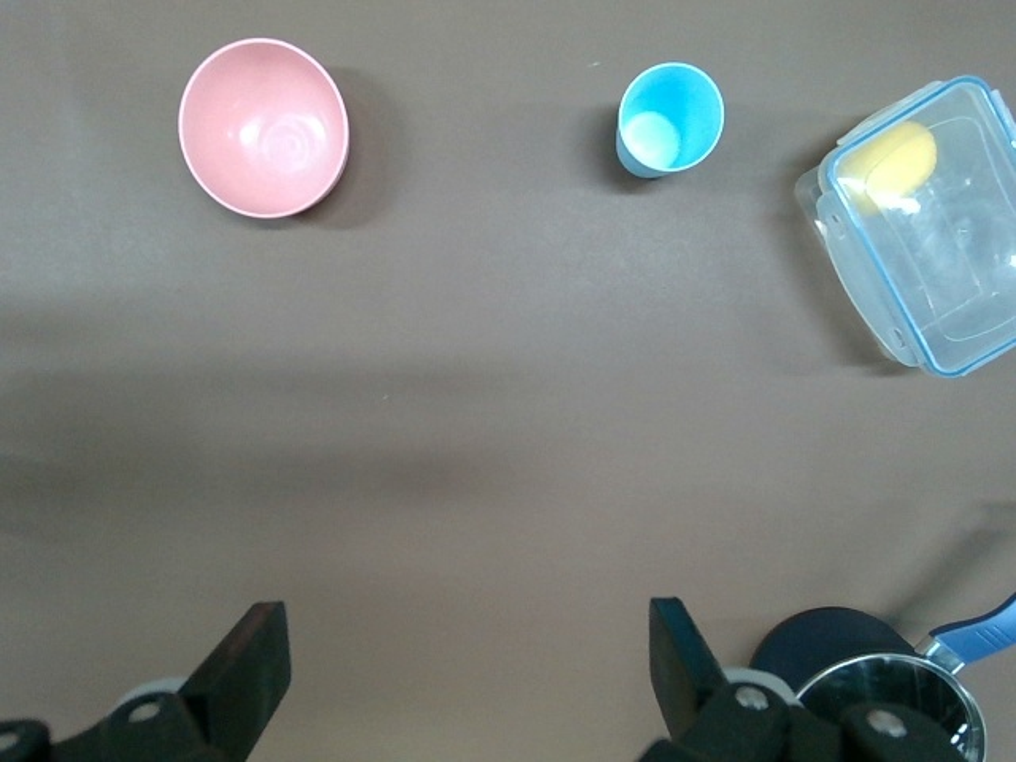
What is the camera-relative position of the cup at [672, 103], in inches, with the axes x right, y down, z forward?
=> [5.1, -8.9, 19.4]
